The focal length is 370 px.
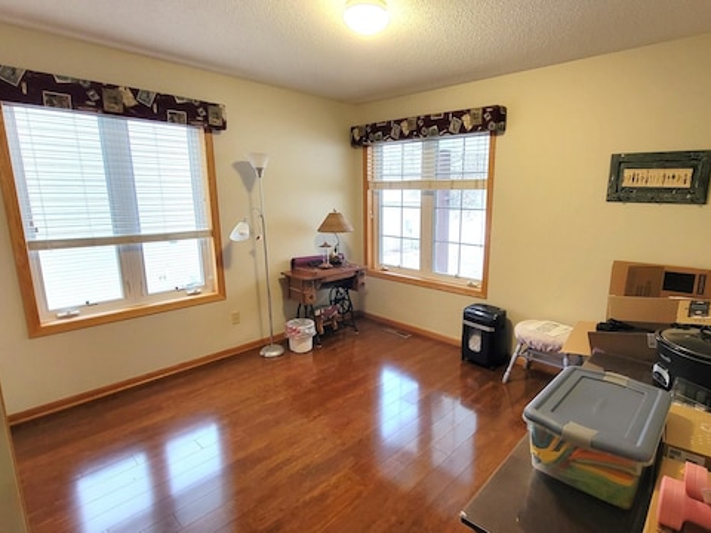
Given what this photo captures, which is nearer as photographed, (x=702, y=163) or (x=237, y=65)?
(x=702, y=163)

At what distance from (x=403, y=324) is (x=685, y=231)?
8.48 ft

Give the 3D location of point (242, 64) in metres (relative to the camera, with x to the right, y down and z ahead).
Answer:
(-0.84, -1.54, 2.92)

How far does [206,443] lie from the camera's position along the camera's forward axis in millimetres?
2302

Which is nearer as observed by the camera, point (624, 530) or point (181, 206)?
point (624, 530)

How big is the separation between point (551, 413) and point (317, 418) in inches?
75.2

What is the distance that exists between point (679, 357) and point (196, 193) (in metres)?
3.29

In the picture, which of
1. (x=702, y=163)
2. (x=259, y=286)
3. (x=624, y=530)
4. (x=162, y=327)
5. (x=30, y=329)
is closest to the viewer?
(x=624, y=530)

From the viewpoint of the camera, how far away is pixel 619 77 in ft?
7.51

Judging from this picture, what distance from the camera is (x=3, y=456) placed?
0.89 m

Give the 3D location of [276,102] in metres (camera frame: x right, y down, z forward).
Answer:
(-0.71, -1.51, 3.52)

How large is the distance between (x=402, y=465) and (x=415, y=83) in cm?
300

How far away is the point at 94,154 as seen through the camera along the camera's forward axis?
2.70 m

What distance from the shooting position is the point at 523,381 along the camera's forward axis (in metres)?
2.83

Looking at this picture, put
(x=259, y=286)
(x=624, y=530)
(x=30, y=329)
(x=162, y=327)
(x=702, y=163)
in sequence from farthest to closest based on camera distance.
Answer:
1. (x=259, y=286)
2. (x=162, y=327)
3. (x=30, y=329)
4. (x=702, y=163)
5. (x=624, y=530)

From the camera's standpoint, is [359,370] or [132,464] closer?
[132,464]

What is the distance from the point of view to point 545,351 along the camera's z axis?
2558 mm

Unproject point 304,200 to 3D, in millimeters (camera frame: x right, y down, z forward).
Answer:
(-497, -675, 3863)

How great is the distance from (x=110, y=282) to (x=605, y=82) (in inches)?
148

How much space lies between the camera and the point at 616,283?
2.35 m

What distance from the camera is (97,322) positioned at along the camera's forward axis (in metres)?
2.80

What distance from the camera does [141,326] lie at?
9.86 feet

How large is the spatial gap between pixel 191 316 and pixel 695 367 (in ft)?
10.7
